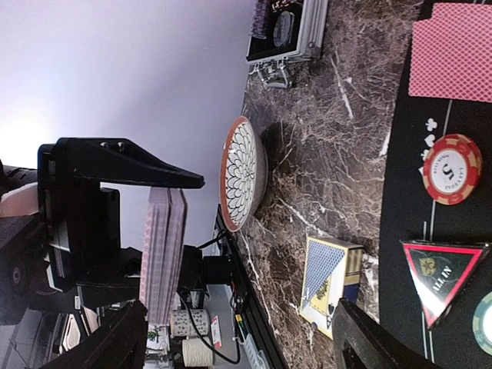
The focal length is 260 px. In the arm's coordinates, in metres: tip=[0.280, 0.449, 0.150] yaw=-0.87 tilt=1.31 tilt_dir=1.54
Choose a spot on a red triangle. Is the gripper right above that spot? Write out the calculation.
Red triangle: pixel (451, 249)
Going straight down, the gripper lands at: (425, 280)
Gap right in the image ~ 0.021 m
Gap up in the image ~ 0.019 m
Image right, in the arm's axes = (cos(yaw), sin(yaw)) = (cos(-0.87), sin(-0.87)) = (0.645, -0.764)
Image up, in the arm's axes = (-sin(yaw), cos(yaw)) = (0.764, 0.645)
Move = gap right * image right + gap up * image up = 0.021 * (0.645, -0.764) + 0.019 * (0.764, 0.645) = (0.028, -0.004) m
Target = tip + move = (0.280, 0.449) + (0.028, -0.004) = (0.308, 0.445) m
Length of the move = sqrt(0.028**2 + (-0.004)**2) = 0.028 m
Lined up (within 0.02 m)? 0.028 >= 0.02, so no
